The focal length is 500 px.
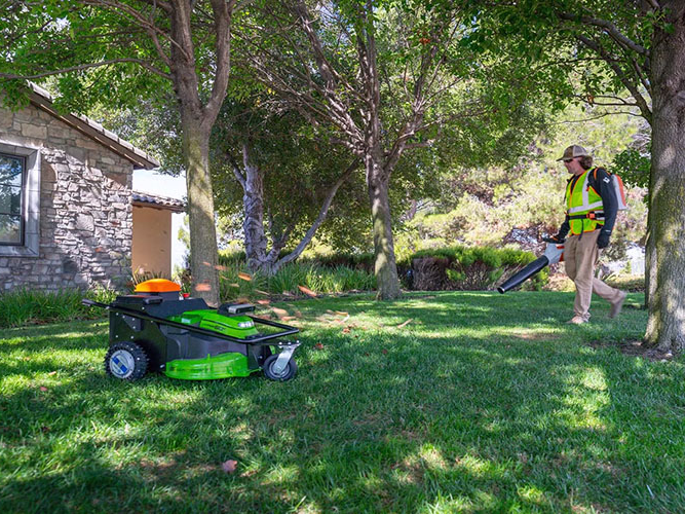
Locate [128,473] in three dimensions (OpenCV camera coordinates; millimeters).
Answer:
(-954, 966, 2244)

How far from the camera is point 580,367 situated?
405 cm

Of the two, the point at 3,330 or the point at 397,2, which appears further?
the point at 397,2

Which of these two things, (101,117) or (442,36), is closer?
(442,36)

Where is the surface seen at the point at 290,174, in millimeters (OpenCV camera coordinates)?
(-1693, -2680, 16196)

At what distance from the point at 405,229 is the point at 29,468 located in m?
20.3

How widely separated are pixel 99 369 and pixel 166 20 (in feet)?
21.7

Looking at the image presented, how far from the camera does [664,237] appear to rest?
473cm

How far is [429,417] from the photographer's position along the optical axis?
2.91 m

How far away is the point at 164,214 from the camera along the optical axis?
16.3m

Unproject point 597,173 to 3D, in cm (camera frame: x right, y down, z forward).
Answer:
(303, -100, 589)

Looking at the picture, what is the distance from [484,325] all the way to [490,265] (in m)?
11.4

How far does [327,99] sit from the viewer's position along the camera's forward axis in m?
10.7

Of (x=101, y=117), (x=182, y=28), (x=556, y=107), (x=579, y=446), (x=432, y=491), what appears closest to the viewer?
(x=432, y=491)

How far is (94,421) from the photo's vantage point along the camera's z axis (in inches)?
111

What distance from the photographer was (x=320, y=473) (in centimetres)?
224

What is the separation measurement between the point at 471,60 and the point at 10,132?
28.2 ft

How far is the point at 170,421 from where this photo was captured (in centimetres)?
287

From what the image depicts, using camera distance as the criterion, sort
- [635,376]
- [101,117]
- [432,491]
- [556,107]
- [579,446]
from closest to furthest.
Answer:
[432,491], [579,446], [635,376], [556,107], [101,117]

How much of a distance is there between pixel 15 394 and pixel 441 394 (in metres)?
2.81

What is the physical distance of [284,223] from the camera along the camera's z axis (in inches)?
736

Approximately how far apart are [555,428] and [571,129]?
24755 mm

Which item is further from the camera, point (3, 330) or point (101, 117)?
point (101, 117)
